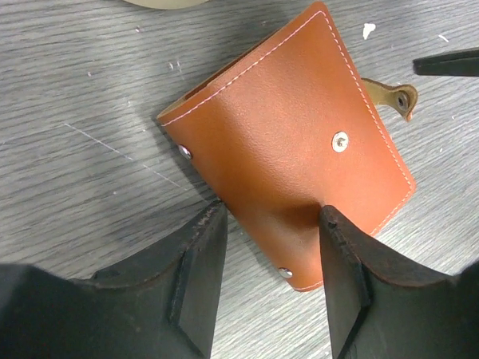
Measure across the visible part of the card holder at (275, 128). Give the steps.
Actual size ≈ 8.7 cm
Opposite edges: (228, 208), (382, 84)
Size in pixels = √((382 − 228)² + (208 − 84)²) = 198 px
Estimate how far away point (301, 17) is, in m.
0.126
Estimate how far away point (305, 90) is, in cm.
13.2
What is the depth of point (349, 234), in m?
0.102
